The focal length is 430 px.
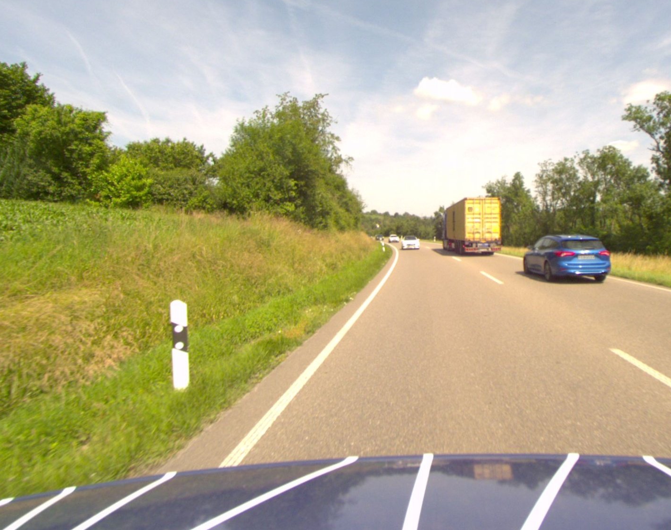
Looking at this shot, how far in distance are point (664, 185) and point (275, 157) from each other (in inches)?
1795

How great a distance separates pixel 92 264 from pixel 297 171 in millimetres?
17893

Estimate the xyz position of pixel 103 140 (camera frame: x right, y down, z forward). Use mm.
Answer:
(-11078, -6269, 24175)

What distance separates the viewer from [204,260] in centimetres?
1175

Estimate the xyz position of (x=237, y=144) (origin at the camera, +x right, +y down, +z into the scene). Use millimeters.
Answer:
(-6499, -8582, 32224)

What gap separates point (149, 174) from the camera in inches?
992

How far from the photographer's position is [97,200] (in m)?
24.3

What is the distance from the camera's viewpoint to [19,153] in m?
24.0

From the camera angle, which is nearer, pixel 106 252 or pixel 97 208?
pixel 106 252

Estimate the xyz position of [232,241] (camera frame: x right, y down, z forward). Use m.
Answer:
(-2.99, -0.75, 14.34)

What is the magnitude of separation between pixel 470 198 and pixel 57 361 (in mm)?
23472

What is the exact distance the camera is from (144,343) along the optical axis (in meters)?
7.07

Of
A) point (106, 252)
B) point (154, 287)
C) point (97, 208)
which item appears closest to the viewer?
point (154, 287)

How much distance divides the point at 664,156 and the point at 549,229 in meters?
26.6

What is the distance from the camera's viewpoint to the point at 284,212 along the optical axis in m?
25.8

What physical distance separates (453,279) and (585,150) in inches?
2309

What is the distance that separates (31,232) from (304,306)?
635cm

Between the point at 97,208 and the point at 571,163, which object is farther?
the point at 571,163

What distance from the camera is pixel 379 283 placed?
600 inches

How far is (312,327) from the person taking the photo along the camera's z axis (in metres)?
8.31

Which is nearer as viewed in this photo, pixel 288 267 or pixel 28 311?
pixel 28 311

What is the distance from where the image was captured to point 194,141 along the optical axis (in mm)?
47495

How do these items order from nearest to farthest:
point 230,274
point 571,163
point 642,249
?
point 230,274 → point 642,249 → point 571,163
